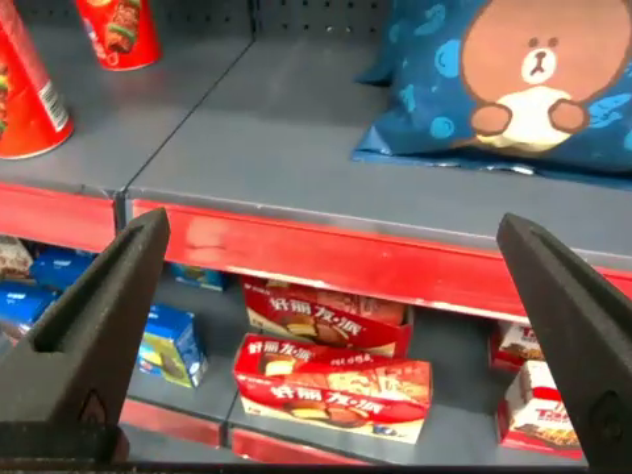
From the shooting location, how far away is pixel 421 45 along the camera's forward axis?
276mm

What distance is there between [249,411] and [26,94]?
490mm

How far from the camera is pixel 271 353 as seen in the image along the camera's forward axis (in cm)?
53.6

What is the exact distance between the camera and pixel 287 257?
0.287 m

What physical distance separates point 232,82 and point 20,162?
192mm

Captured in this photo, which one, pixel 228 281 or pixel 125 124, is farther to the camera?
pixel 228 281

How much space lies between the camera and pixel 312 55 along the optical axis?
17.12 inches

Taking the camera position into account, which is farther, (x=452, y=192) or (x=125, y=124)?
(x=125, y=124)

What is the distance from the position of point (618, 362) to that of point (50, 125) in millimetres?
389

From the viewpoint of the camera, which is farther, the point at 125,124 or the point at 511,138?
the point at 125,124

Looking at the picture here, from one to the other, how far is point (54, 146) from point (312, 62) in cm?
24.5

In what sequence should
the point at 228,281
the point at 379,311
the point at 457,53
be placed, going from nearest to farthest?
the point at 457,53 < the point at 379,311 < the point at 228,281

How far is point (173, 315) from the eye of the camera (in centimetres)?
59.5

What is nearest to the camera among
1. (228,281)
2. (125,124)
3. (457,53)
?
(457,53)

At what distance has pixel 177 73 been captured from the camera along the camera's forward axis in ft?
1.410

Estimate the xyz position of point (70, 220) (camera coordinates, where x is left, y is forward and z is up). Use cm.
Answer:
(18.2, 31.8, 1.2)

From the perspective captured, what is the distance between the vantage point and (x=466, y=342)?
0.672 meters

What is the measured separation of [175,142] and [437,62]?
0.203 m

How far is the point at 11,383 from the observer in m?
0.067

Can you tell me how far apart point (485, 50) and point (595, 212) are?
0.126 meters

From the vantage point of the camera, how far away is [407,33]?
0.953 ft

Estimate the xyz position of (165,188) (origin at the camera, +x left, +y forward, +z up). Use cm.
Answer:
(10.5, 30.1, 3.4)

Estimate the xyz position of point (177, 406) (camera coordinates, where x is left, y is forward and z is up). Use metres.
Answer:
(0.212, 0.660, -0.260)
